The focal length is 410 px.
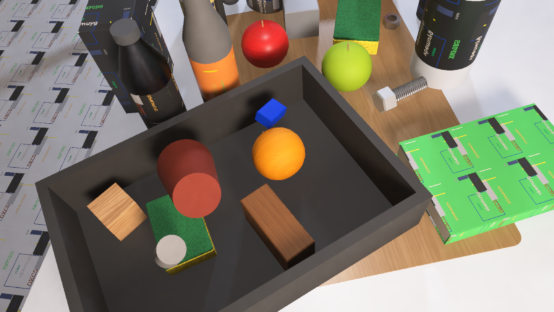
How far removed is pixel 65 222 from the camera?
0.483 m

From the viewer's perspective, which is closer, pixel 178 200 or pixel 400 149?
pixel 178 200

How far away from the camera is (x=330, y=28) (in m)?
0.712

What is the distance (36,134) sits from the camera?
1678 mm

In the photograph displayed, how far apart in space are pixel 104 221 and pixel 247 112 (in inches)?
9.19

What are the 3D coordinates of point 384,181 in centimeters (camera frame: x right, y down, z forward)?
(13.2, 3.1, 50.4)

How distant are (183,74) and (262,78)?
18.6cm

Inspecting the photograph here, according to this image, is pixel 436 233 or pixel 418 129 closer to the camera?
pixel 436 233

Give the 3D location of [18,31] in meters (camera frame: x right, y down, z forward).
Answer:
(-1.288, -0.619, 2.053)

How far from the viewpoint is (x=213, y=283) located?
1.581 feet

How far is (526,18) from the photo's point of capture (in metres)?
0.692

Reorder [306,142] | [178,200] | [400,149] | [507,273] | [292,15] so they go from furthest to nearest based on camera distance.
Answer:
[292,15] > [306,142] > [400,149] > [507,273] > [178,200]

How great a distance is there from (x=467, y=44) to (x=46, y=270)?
2.010 ft

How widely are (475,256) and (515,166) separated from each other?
0.124m

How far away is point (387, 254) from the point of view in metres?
0.488

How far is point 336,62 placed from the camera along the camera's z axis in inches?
22.87

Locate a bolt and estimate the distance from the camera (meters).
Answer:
(391,97), 0.579 meters

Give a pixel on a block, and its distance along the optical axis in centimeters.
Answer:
(301, 18), 66.9 centimeters

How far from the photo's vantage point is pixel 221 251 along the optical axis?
503mm
